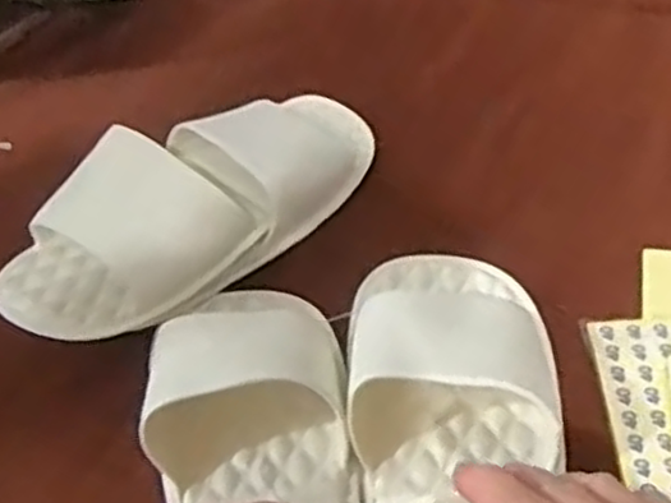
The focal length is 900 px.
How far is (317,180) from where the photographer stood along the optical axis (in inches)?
22.08

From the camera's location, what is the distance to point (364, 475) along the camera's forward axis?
42.3 centimetres

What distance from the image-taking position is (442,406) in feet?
1.467

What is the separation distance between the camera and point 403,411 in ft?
1.452

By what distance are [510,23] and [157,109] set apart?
0.278 m

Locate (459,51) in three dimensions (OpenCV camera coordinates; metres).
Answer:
(0.093, -0.148, 0.687)

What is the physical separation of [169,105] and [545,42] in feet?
0.928

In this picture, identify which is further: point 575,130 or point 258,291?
point 575,130

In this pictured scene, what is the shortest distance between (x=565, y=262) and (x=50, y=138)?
0.376m

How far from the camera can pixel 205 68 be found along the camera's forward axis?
69.4cm

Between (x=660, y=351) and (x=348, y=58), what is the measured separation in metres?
0.335

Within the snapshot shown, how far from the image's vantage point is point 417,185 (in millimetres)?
573

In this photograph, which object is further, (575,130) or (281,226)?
(575,130)

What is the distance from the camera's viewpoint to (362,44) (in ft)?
2.299

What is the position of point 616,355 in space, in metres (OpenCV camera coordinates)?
(0.148, 0.055, 0.471)

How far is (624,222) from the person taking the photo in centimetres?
54.5

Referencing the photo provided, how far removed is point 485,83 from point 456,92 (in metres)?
0.022

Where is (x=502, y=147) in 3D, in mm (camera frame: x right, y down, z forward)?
(110, -67, 596)

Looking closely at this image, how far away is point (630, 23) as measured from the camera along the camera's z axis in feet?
2.317

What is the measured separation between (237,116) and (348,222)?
102mm

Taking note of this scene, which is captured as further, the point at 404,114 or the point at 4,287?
the point at 404,114
